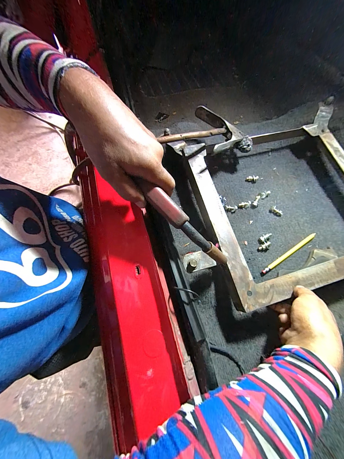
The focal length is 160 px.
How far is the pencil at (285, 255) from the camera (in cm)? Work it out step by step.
Edges: (261, 274), (315, 233)
True size across the view ≈ 15.5 cm
Size in pixels = √((315 - 261)² + (274 - 233)²) = 68 px
Distance from the camera = focal length · true size / size in pixels = 160 · 15.5 / 68 = 36.5 cm
